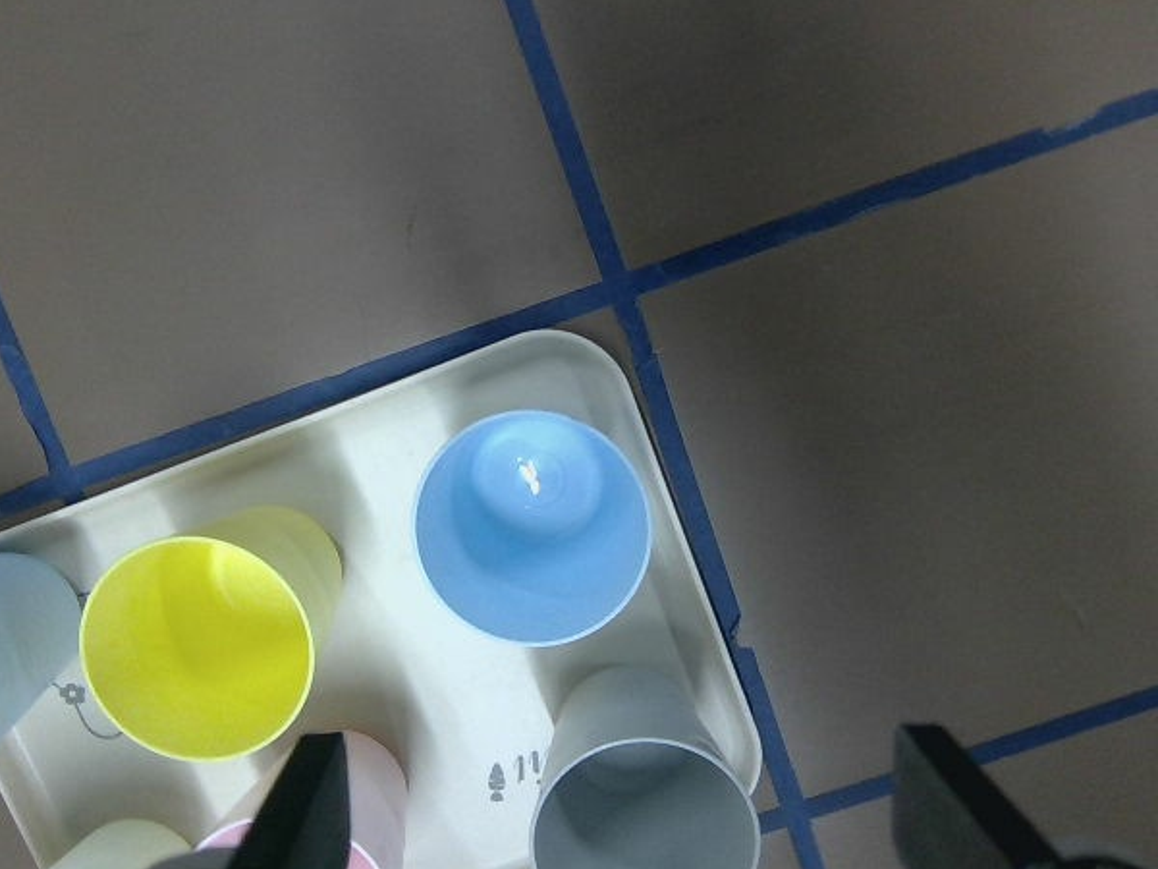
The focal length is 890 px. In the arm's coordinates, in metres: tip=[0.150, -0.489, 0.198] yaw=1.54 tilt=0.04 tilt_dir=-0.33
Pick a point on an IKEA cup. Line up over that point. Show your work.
IKEA cup: pixel (531, 526)
Going straight down, the gripper lands at: (583, 507)
Gap right in the picture: about -0.020 m
Gap up in the picture: about -0.009 m
Picture right, in the arm's axes = (cos(yaw), sin(yaw)) = (cos(1.54), sin(1.54)) = (0.031, 1.000)
Picture up, in the arm's axes = (-sin(yaw), cos(yaw)) = (-1.000, 0.031)
Move = gap right * picture right + gap up * picture up = -0.020 * (0.031, 1.000) + (-0.009) * (-1.000, 0.031) = (0.008, -0.020) m
Goal = tip + move = (0.150, -0.489) + (0.008, -0.020) = (0.158, -0.509) m
Length of the move = sqrt(0.008^2 + (-0.020)^2) = 0.022 m
Lined up to begin with (within 0.02 m)? 0.022 >= 0.02, so no
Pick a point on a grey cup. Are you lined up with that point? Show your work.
Grey cup: pixel (641, 812)
Going straight down, the gripper lands at: (583, 507)
Gap right in the picture: about 0.023 m
Gap up in the picture: about -0.117 m
Picture right, in the arm's axes = (cos(yaw), sin(yaw)) = (cos(1.54), sin(1.54)) = (0.031, 1.000)
Picture up, in the arm's axes = (-sin(yaw), cos(yaw)) = (-1.000, 0.031)
Move = gap right * picture right + gap up * picture up = 0.023 * (0.031, 1.000) + (-0.117) * (-1.000, 0.031) = (0.118, 0.019) m
Goal = tip + move = (0.150, -0.489) + (0.118, 0.019) = (0.268, -0.470) m
Length of the move = sqrt(0.118^2 + 0.019^2) = 0.120 m
Lined up (within 0.02 m)? 0.120 >= 0.02, so no
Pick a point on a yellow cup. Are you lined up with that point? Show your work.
Yellow cup: pixel (193, 632)
Going straight down, the gripper lands at: (583, 507)
Gap right in the picture: about -0.143 m
Gap up in the picture: about -0.039 m
Picture right, in the arm's axes = (cos(yaw), sin(yaw)) = (cos(1.54), sin(1.54)) = (0.031, 1.000)
Picture up, in the arm's axes = (-sin(yaw), cos(yaw)) = (-1.000, 0.031)
Move = gap right * picture right + gap up * picture up = -0.143 * (0.031, 1.000) + (-0.039) * (-1.000, 0.031) = (0.035, -0.144) m
Goal = tip + move = (0.150, -0.489) + (0.035, -0.144) = (0.185, -0.633) m
Length of the move = sqrt(0.035^2 + (-0.144)^2) = 0.148 m
Lined up (within 0.02 m)? 0.148 >= 0.02, so no
